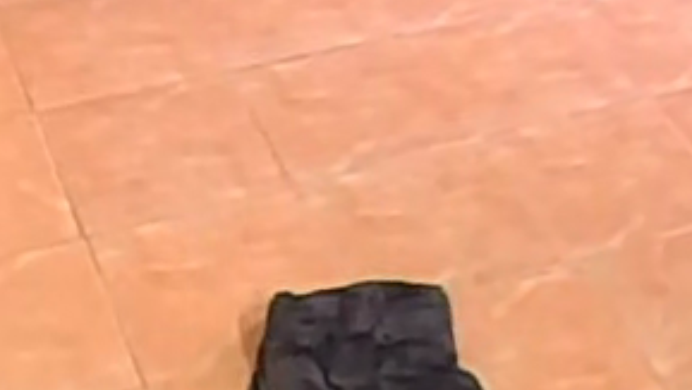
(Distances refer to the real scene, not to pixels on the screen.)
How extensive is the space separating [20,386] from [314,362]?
0.377 m

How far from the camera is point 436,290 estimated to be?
1902mm

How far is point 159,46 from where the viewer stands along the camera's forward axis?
239.5 centimetres

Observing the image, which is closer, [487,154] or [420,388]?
[420,388]

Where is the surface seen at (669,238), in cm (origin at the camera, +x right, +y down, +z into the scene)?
(45.2, 6.0, 195.5)

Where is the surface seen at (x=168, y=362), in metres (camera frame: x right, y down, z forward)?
(-0.220, 0.210, 1.817)

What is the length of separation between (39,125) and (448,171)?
26.98 inches

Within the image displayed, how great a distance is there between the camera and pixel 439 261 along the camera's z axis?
195.2 cm

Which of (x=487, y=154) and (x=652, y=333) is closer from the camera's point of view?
(x=652, y=333)

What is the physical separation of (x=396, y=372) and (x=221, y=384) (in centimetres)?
22.6

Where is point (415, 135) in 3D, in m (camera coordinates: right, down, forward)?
(0.104, -0.090, 2.133)

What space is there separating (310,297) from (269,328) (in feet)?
0.310

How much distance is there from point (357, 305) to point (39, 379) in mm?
409

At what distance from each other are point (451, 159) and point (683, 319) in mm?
425

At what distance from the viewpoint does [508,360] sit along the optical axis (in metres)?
1.789

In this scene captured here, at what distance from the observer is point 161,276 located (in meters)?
1.903

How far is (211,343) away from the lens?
6.013ft

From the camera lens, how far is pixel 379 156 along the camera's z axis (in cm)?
209.5

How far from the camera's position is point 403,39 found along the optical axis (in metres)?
2.334

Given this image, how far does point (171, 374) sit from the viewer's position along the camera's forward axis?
1809mm
